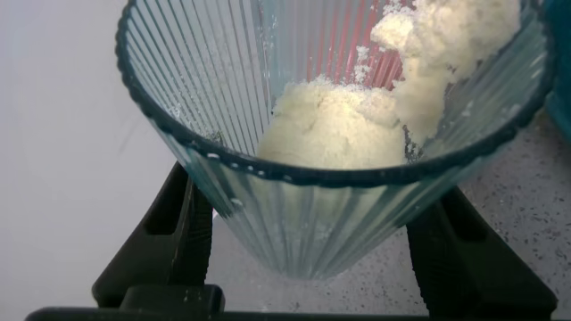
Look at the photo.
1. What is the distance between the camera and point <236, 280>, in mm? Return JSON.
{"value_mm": 519}
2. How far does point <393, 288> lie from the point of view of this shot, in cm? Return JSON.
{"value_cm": 29.3}
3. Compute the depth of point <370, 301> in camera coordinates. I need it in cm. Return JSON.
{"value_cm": 30.9}
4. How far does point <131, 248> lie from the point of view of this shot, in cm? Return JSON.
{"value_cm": 7.3}
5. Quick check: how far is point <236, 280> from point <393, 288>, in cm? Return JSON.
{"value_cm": 31.0}
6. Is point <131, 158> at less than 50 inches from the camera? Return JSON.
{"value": true}
